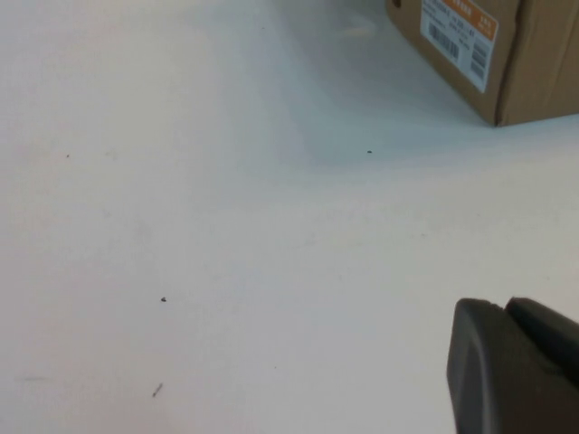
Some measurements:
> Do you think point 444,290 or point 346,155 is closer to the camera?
Pretty sure it's point 444,290.
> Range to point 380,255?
29.4 cm or so.
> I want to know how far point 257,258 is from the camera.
The camera is 29.6 cm from point 257,258.
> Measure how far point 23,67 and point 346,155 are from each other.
My estimate is 30.0 cm.
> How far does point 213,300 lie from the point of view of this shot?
It's roughly 27.5 cm from the lens.
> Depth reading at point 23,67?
47.2 cm.
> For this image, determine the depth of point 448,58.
Looks like 41.3 cm.
